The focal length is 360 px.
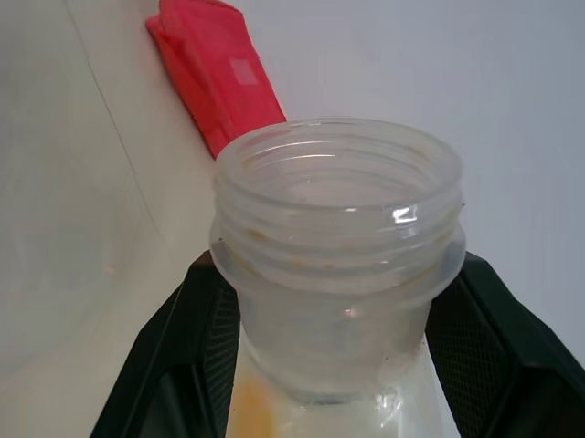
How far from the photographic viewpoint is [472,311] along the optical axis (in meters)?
0.066

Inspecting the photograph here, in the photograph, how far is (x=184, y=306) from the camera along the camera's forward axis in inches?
2.60

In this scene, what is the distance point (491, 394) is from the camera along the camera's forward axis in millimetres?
61

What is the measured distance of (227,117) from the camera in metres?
0.403

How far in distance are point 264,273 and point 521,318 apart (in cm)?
4.6

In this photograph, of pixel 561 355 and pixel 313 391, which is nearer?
pixel 561 355

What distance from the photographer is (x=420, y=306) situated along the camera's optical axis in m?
0.072

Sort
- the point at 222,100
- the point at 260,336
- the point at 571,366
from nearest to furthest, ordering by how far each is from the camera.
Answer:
the point at 571,366 → the point at 260,336 → the point at 222,100

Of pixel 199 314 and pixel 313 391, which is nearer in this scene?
pixel 199 314

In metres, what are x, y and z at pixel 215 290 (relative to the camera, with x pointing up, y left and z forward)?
(-0.014, 0.013, 0.068)

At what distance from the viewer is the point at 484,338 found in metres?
0.063

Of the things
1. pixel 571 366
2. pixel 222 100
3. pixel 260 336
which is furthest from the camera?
pixel 222 100

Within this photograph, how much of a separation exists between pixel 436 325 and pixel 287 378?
0.038m

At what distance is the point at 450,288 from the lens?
72 millimetres

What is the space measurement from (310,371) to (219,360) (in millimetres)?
27

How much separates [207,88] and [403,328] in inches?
14.74

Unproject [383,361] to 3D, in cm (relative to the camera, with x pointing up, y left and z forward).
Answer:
(-3.4, -2.3, 8.3)

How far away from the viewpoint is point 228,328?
2.79 inches

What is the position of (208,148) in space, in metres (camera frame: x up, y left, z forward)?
(0.080, 0.089, 0.419)

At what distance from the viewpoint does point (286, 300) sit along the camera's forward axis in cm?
6.7

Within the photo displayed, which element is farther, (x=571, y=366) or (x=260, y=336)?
(x=260, y=336)

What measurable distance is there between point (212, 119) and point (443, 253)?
36.8 centimetres
